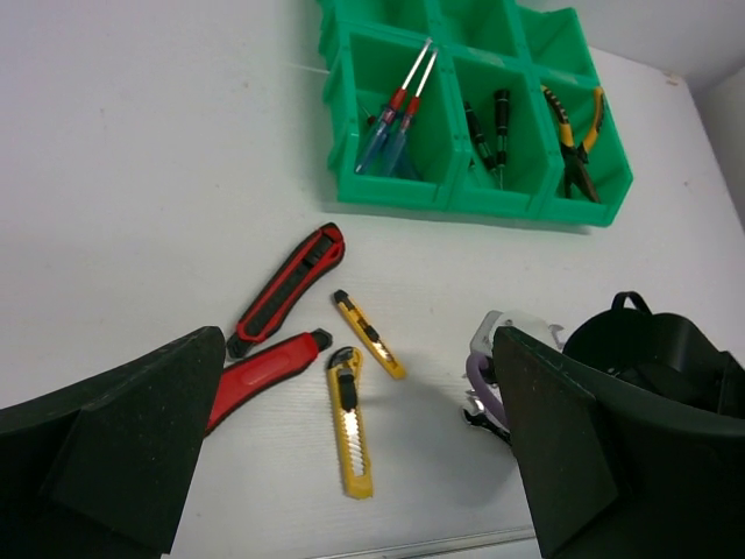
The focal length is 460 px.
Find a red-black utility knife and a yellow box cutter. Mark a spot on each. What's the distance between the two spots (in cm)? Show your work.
Red-black utility knife: pixel (319, 253), depth ≈ 42.3 cm
Yellow box cutter: pixel (353, 315), depth ≈ 42.9 cm
Gap in the image plane ≈ 6.5 cm
Depth gap = 42.9 - 42.3 = 0.6 cm
Total distance = √(gap in the image plane² + depth gap²) = √(6.5² + 0.6²) = 6.5 cm
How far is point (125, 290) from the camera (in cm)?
37.0
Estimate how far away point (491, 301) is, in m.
0.498
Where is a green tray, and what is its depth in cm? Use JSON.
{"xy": [495, 43], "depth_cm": 59.5}
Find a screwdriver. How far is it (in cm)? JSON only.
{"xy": [387, 119], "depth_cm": 47.9}
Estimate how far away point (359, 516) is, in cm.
37.5
